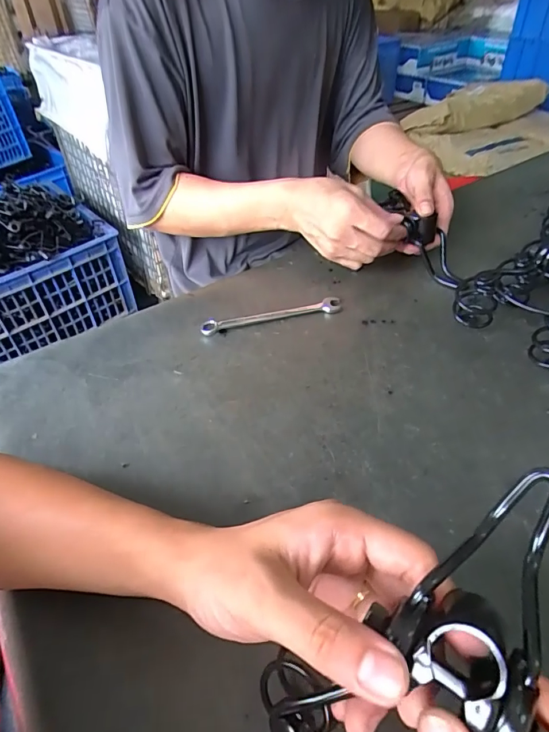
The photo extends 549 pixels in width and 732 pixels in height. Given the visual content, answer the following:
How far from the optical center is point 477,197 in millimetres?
697

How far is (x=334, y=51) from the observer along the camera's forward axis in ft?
2.219

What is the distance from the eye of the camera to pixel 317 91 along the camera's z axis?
69.3 cm

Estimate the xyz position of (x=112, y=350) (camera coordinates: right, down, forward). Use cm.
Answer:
(-17.7, -1.7, 47.9)

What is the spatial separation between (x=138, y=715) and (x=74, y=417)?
0.815 feet

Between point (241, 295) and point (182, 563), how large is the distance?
0.365 metres

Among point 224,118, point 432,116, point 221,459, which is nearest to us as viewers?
point 221,459

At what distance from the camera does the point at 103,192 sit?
5.130 feet

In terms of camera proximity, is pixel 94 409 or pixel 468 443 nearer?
pixel 468 443

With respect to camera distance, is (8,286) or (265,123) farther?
(8,286)

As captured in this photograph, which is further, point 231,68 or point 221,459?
point 231,68

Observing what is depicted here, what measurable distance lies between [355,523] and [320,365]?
254mm

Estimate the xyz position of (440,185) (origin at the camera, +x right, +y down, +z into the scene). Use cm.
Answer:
(20.8, -22.6, 54.7)

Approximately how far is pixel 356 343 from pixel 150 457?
243 millimetres

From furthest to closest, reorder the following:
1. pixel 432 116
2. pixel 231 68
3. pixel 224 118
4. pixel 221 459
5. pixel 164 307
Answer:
pixel 432 116 → pixel 224 118 → pixel 231 68 → pixel 164 307 → pixel 221 459

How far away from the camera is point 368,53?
683 millimetres

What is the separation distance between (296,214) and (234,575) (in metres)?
0.455

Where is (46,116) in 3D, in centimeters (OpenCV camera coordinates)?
(-81.1, -88.9, 155.6)

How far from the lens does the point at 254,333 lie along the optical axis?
19.65 inches

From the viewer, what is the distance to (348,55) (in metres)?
0.690

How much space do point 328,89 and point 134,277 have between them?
3.691 feet

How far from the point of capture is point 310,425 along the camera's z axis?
0.399 meters

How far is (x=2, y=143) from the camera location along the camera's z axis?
5.757 ft
